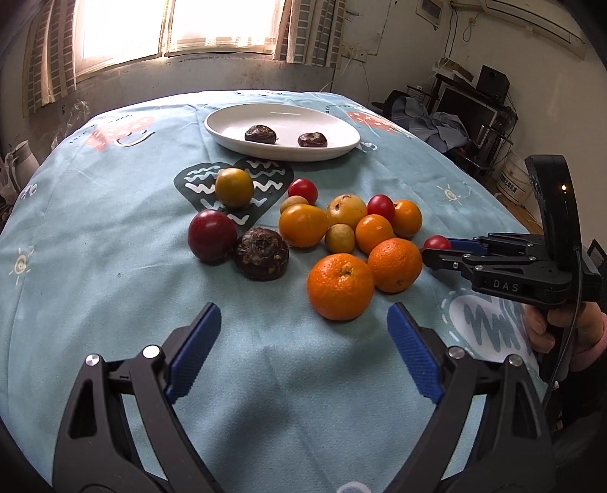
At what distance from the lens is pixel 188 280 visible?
155mm

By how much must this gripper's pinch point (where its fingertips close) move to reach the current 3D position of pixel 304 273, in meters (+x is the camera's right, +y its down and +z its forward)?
(0.001, -0.009, 0.051)

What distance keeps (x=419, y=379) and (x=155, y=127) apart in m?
0.474

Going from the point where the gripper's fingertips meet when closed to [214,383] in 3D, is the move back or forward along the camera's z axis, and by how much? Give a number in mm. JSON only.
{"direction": "back", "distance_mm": 21}

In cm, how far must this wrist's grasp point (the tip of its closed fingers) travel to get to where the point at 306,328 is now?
2.9

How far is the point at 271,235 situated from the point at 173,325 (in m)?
0.098

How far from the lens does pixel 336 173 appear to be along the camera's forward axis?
0.301 m

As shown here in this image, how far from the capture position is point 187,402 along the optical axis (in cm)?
9.7

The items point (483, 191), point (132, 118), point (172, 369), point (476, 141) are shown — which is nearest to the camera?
point (172, 369)

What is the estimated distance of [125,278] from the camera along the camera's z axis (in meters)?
0.140

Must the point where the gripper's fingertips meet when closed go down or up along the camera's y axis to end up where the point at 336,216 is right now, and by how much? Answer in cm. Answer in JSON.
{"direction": "up", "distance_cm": 5.7}

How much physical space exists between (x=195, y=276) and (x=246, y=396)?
9.3 cm

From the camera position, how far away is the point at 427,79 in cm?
119.5

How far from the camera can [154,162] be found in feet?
0.833

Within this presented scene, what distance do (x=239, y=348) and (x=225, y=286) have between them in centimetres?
4.9

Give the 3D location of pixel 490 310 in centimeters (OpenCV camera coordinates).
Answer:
(18.4, 6.9, 16.7)

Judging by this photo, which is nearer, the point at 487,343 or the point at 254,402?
the point at 254,402

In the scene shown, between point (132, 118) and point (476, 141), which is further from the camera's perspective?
point (476, 141)

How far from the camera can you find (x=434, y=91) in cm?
120.3

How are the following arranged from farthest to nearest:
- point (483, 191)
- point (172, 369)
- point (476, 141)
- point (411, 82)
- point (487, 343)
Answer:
point (411, 82) > point (476, 141) > point (483, 191) > point (487, 343) > point (172, 369)

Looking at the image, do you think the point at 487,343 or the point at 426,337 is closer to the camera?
the point at 426,337

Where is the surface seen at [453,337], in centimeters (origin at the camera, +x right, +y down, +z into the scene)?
(12.2, 7.9, 14.9)

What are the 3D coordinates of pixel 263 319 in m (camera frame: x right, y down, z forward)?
(-0.027, 0.053, 0.149)

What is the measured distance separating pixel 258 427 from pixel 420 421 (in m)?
0.101

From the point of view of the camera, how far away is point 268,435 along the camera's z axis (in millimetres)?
92

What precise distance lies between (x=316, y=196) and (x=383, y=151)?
0.216 metres

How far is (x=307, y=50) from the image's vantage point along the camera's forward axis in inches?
30.63
